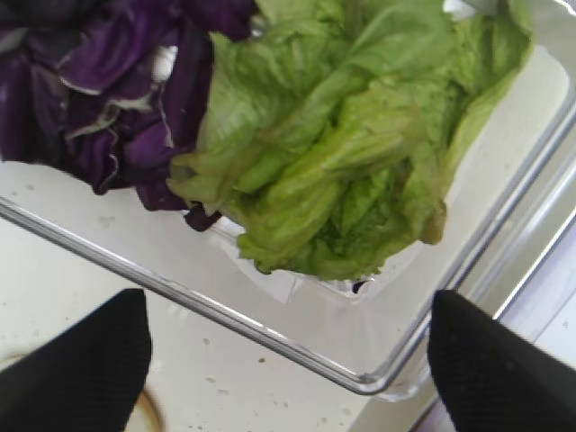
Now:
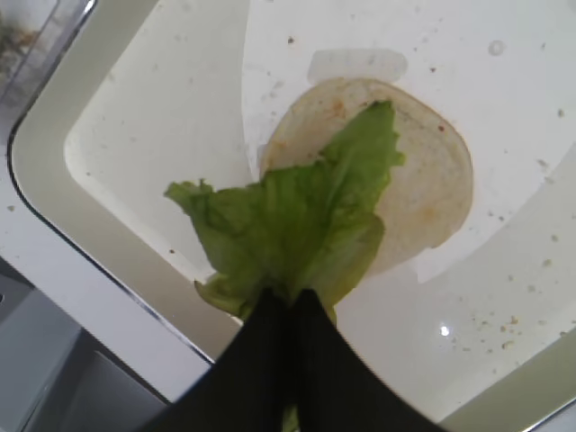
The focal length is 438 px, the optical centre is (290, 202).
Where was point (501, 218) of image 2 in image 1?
[198, 426]
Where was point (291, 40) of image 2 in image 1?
out of view
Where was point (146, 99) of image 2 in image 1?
out of view
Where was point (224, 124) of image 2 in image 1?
out of view
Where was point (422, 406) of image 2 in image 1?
out of view
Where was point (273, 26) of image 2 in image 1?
out of view
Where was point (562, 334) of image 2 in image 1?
out of view
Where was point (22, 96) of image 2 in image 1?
out of view
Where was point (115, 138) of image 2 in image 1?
out of view
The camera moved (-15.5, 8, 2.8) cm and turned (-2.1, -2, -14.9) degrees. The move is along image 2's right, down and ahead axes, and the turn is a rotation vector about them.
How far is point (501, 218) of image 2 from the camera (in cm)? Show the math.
In image 1: (198, 426)
Lens distortion: small
Corrected for the turn = (198, 426) rotated by (2.1, 2, 14.9) degrees = (164, 376)
Shift in x = 164 - 501 = -337 px
Pixels from centre = 164 - 290 = -126 px
Depth = (focal length × move right - pixels from centre × move ahead) / shift = (438 × (-15.5) - (-126) × 2.8) / (-337) = (-6789 - (-352.8)) / (-337) = -6436.2 / (-337) = 19.1 cm
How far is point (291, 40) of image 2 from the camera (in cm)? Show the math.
In image 1: out of view, so can't triangulate
Depth by eye ≈ 18.6 cm
